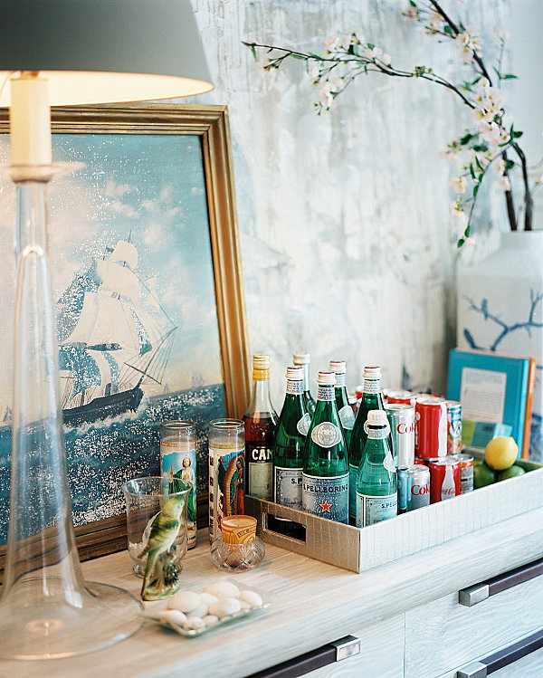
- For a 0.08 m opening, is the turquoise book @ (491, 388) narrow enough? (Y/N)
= N
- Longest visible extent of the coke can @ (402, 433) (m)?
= 0.1
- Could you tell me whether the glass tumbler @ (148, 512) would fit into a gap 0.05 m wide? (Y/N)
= N
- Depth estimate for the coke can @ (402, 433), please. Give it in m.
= 2.2
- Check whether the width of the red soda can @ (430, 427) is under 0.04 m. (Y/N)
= N
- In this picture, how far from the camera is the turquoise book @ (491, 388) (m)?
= 2.7
